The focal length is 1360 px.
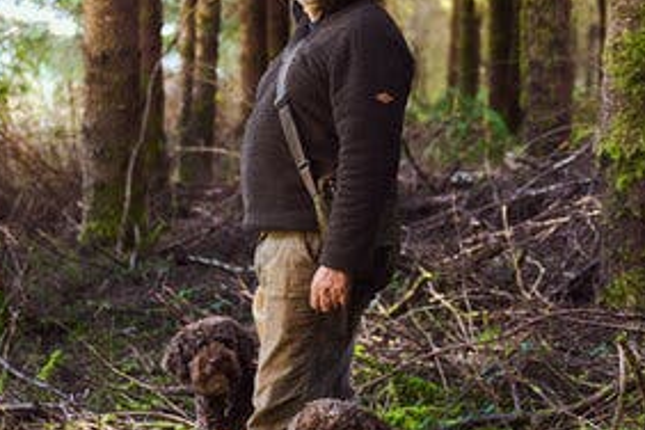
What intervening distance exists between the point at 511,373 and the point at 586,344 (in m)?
0.93

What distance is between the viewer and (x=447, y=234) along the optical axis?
10.3 metres

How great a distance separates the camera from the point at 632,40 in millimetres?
7622

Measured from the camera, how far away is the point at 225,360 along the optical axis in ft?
16.9

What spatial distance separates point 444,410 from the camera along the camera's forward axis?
6.22 meters

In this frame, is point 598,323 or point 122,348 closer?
point 598,323

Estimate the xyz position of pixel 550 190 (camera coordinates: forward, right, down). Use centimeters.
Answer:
(956, 161, -17)

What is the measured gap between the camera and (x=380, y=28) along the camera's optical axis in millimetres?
4516

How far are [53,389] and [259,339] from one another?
2.42 metres

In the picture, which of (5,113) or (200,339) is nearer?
(200,339)

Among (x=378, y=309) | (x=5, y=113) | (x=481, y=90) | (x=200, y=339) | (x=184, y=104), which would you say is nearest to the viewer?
(x=200, y=339)

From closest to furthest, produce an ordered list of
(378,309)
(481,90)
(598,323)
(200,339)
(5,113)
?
(200,339)
(598,323)
(378,309)
(5,113)
(481,90)

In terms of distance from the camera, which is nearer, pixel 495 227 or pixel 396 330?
pixel 396 330

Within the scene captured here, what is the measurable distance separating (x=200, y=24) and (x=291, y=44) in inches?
462

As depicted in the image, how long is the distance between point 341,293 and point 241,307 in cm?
503

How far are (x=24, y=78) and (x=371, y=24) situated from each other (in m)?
10.2

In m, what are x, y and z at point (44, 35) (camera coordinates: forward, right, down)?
(17.96, -3.57, -2.31)

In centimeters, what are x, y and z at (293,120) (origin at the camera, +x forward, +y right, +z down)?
(462, -9, -32)

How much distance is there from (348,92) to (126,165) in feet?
23.6

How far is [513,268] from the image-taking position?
8.53m

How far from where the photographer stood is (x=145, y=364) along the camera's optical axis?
812cm

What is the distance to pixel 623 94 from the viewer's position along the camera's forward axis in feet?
25.2

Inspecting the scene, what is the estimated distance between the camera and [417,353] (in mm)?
7018
